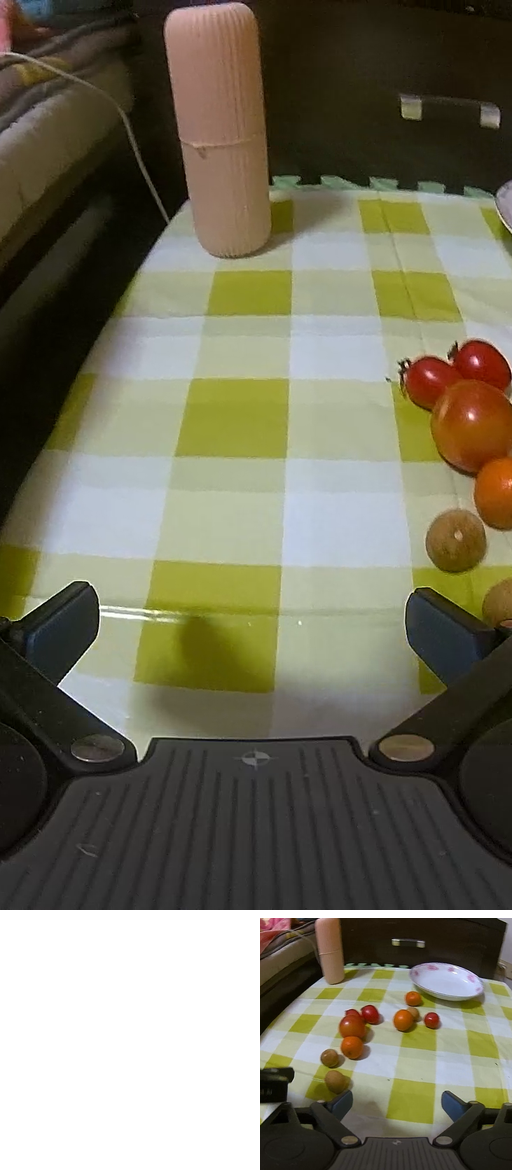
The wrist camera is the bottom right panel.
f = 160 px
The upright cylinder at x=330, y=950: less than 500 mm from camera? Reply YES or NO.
YES
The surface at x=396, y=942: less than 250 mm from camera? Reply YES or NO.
NO
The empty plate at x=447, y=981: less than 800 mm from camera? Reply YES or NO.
YES
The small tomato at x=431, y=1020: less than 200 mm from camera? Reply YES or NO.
NO
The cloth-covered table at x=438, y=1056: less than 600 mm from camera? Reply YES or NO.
YES
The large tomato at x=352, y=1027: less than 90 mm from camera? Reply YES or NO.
NO
